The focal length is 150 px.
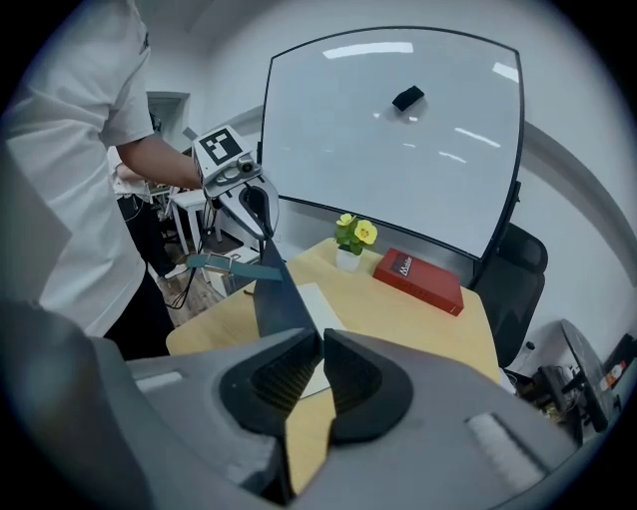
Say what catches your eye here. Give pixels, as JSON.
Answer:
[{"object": "cover", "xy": [278, 295]}]

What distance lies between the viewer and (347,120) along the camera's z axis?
1.613 feet

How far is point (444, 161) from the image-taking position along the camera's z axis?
37.9 cm

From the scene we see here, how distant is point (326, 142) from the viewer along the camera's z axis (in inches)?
22.71

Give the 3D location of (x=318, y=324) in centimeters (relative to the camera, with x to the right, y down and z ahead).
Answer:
(0.1, 12.8, 26.2)

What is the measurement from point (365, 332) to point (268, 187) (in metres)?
0.33

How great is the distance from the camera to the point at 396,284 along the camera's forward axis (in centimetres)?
37.9

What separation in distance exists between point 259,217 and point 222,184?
0.294ft

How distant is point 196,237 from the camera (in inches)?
41.34

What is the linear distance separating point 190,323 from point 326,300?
28.4 centimetres

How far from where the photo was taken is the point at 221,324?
0.24 metres

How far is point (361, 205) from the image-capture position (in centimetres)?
61.1

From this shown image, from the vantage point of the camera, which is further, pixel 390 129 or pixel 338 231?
pixel 390 129

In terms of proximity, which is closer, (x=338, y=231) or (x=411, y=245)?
(x=338, y=231)

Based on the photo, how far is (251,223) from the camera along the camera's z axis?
8.89 inches

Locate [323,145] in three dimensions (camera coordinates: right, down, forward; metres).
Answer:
(0.025, -0.492, 0.590)

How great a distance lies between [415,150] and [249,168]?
21.66 inches

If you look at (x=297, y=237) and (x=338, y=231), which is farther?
(x=297, y=237)
